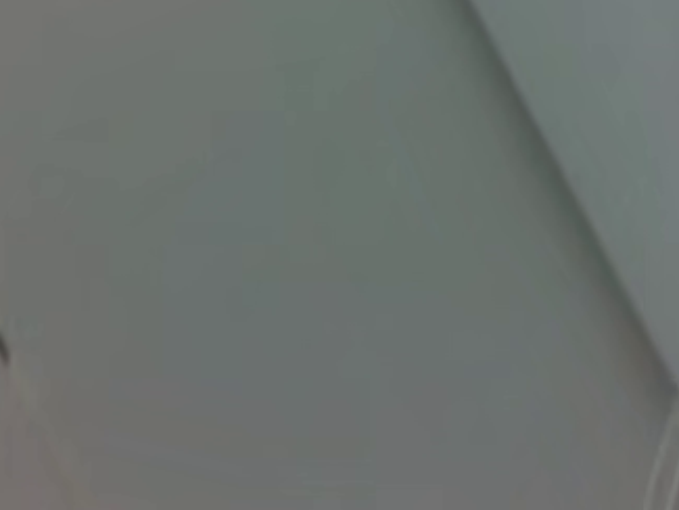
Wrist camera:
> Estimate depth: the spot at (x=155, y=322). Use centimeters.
75.5 centimeters
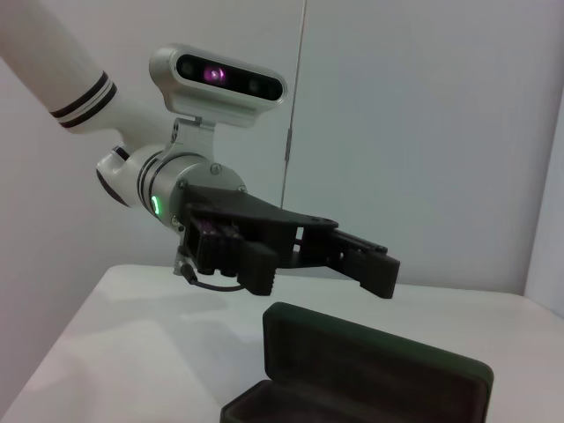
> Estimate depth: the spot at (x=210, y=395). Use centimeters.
41.3 centimeters
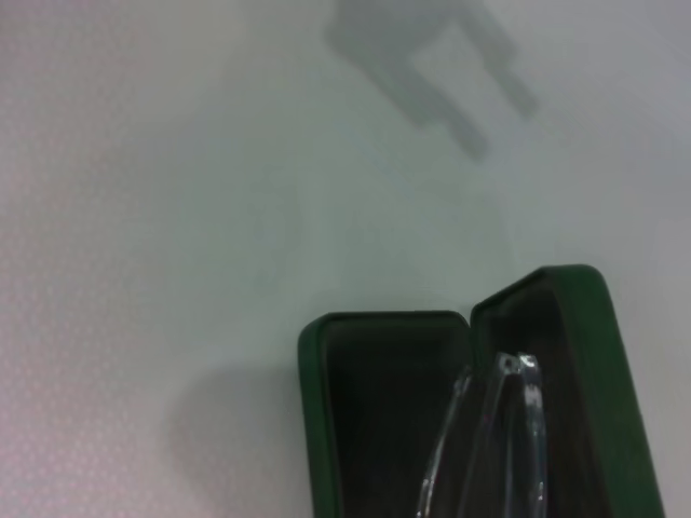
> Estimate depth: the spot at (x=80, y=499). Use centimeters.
17.5 centimeters
